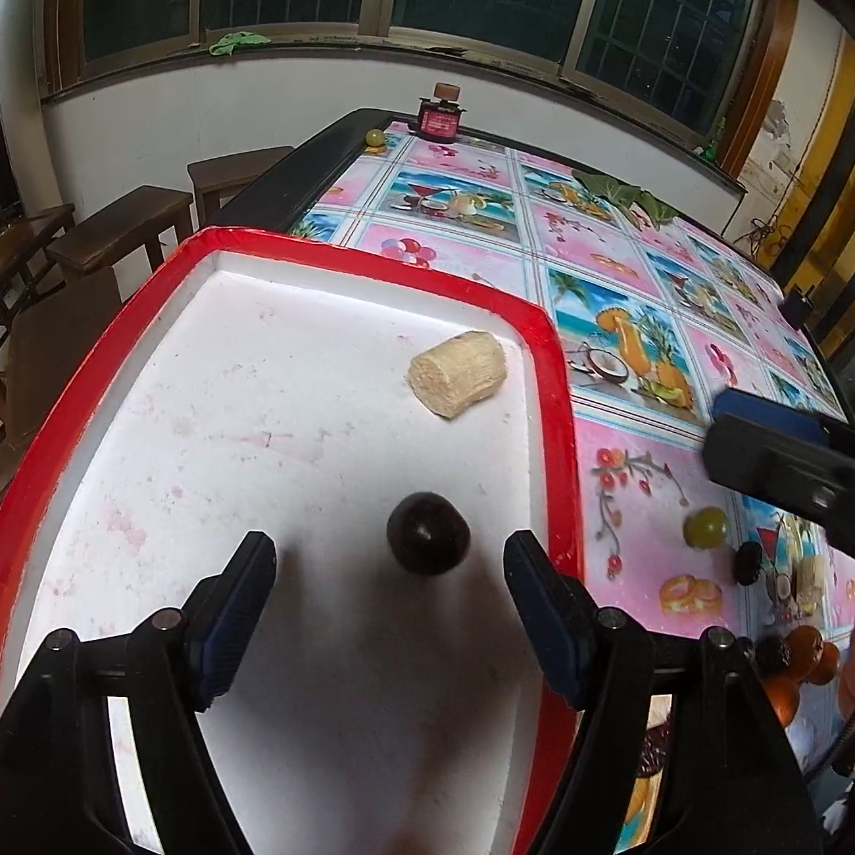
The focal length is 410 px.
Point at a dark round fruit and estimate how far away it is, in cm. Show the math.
Pixel: (429, 538)
Edge pixels: (400, 502), (452, 567)
Size in the image = √((452 - 400)² + (567 - 502)²) = 83 px
True size ≈ 2.9 cm
Depth = focal length × true size / size in the image = 410 × 2.9 / 83 = 14.3 cm
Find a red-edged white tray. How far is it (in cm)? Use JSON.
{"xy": [389, 713], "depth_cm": 11.4}
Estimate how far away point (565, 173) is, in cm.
47.3
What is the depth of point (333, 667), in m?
0.120
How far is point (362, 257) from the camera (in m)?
0.203
